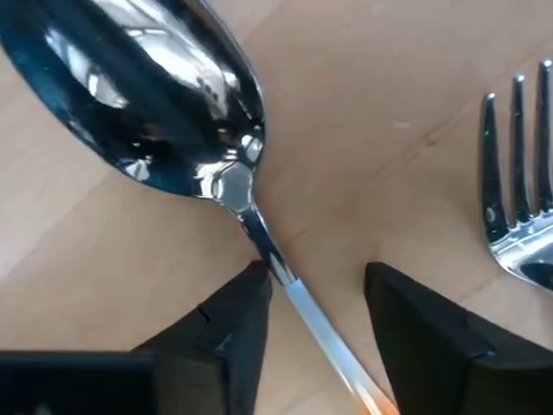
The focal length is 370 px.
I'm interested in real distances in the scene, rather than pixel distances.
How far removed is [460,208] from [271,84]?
63 mm

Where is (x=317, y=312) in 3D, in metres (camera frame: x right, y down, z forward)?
(0.012, 0.032, 0.111)

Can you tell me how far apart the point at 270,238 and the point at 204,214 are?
2.1 centimetres

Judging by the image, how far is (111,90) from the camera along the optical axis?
0.09m

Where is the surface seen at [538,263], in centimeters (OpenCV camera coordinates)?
(7.3, 1.6, 10.4)

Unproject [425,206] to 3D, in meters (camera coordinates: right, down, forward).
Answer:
(0.042, 0.000, 0.106)

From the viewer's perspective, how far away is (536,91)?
0.320ft

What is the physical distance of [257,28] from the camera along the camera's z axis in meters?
0.10

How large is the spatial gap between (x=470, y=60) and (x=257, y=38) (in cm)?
5.6

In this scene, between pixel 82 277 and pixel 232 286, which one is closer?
pixel 232 286

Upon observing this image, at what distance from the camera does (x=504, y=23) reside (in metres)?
0.09

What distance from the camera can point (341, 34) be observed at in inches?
3.82

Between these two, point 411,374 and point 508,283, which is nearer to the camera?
point 411,374

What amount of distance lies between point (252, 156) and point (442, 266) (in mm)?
64

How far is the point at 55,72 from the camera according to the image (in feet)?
0.29

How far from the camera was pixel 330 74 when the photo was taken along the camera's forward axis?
99mm

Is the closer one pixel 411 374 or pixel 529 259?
pixel 411 374

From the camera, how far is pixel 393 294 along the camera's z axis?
0.08 m

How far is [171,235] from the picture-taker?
0.11m

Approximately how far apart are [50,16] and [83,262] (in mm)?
71
